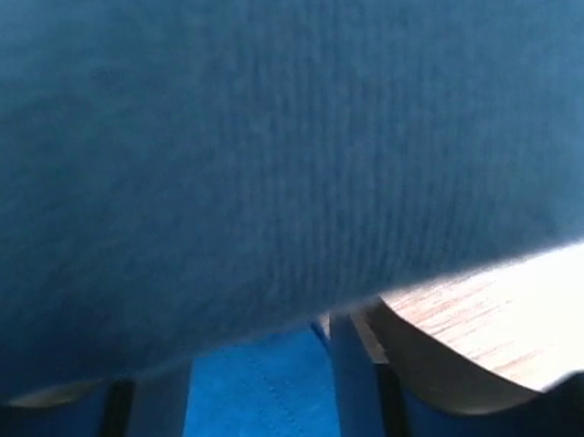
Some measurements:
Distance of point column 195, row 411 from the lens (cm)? ~17.1 cm.
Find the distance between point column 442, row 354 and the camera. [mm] ~92 mm.
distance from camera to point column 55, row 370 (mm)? ~69 mm.
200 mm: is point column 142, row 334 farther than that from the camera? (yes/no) No.
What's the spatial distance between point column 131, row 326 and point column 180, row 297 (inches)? ~0.3 in.
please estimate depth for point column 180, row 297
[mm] ~68 mm.
